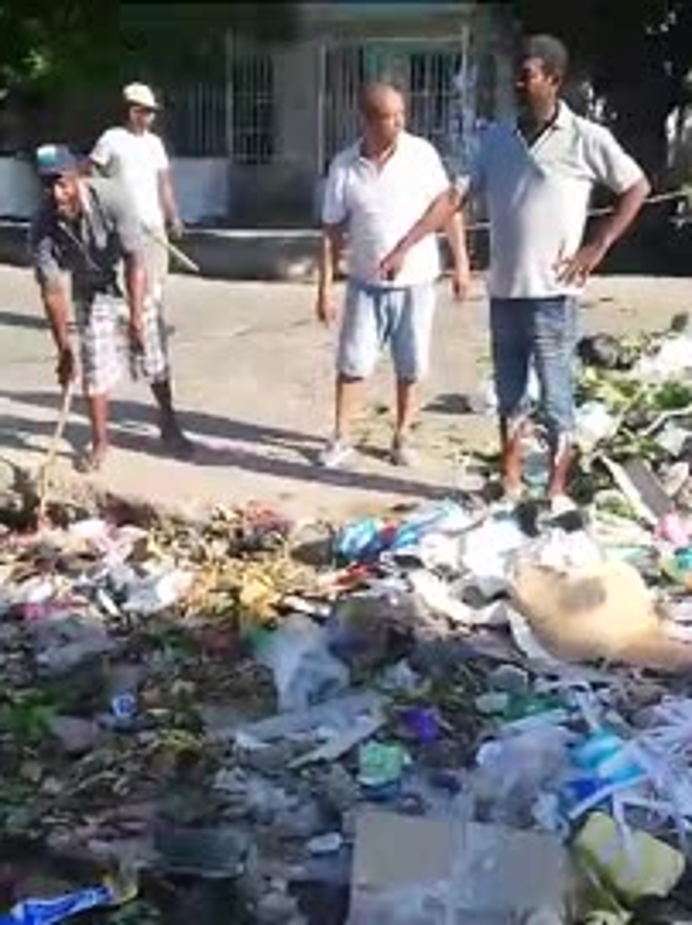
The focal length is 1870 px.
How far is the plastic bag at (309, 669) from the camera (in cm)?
505.5
